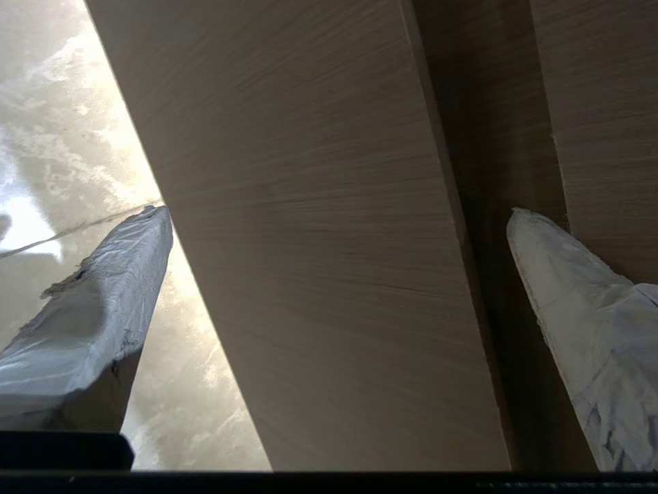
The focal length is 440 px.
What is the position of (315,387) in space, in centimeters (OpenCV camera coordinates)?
(-0.7, 7.1, 22.6)

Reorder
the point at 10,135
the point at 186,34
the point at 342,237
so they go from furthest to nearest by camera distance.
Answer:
1. the point at 10,135
2. the point at 186,34
3. the point at 342,237

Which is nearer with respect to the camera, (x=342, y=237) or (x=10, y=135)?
(x=342, y=237)

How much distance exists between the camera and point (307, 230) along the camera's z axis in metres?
0.18

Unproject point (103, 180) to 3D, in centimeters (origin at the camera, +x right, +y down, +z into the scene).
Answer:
(-25.7, -7.5, 49.8)

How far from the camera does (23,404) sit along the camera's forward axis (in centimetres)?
6.3

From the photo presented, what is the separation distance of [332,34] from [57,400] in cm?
11.3

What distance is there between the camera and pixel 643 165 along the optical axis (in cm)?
9.1

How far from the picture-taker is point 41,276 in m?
0.46

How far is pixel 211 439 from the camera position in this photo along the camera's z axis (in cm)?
57.3

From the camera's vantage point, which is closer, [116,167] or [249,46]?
[249,46]

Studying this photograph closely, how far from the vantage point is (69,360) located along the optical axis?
7.1cm

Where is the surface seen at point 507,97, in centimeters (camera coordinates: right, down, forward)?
(4.4, -3.7, 11.2)

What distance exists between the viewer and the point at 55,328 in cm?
7.7

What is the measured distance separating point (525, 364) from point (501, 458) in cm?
3.3

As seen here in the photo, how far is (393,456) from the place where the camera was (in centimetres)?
19.1

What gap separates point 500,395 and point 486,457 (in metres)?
0.03

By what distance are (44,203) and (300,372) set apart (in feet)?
1.27

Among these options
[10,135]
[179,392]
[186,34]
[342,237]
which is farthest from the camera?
[179,392]

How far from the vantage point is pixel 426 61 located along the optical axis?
11.7 centimetres

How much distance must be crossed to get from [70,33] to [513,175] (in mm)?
535
